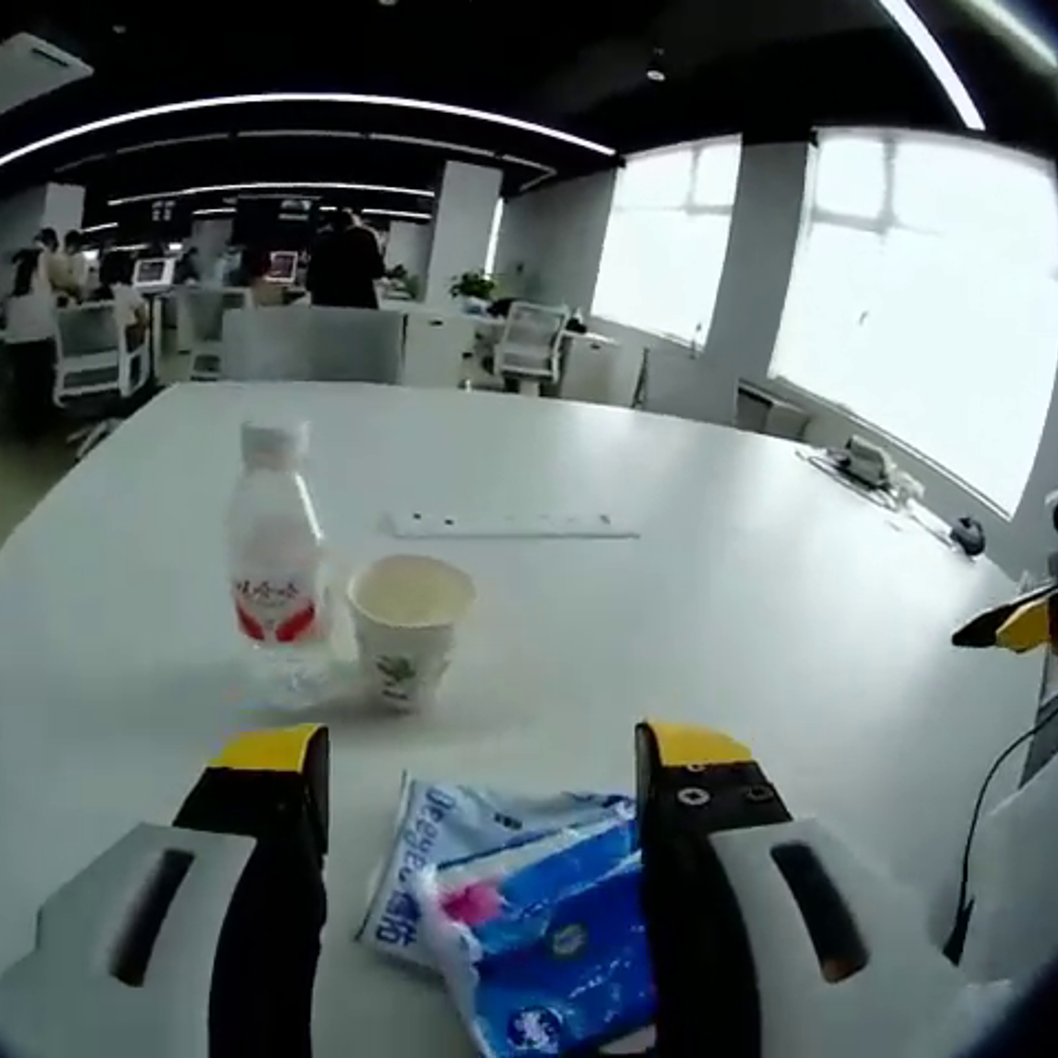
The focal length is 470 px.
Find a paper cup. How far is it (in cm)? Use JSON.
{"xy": [408, 600], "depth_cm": 28.0}
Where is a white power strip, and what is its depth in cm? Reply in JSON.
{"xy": [408, 523], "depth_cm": 47.3}
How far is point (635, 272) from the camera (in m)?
3.595
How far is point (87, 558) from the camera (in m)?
0.315
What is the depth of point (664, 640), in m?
0.373
